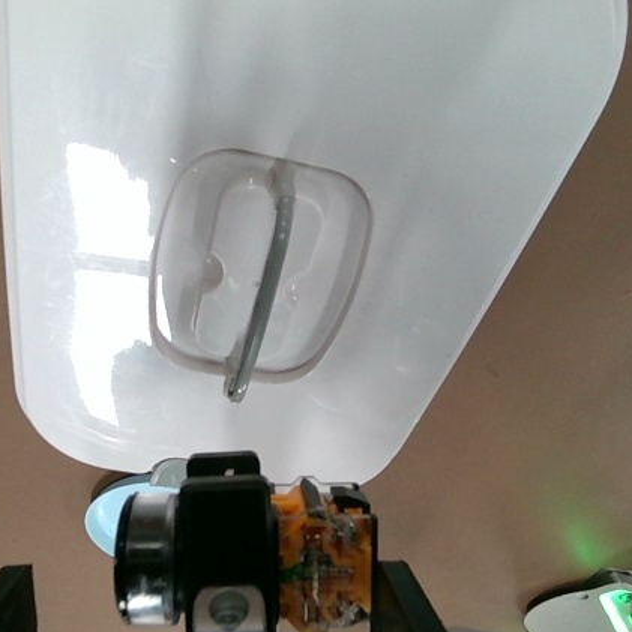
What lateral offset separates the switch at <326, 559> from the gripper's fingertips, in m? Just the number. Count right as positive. 0.03
